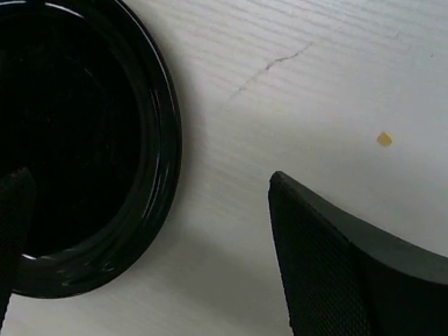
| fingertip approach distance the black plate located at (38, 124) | 58 mm |
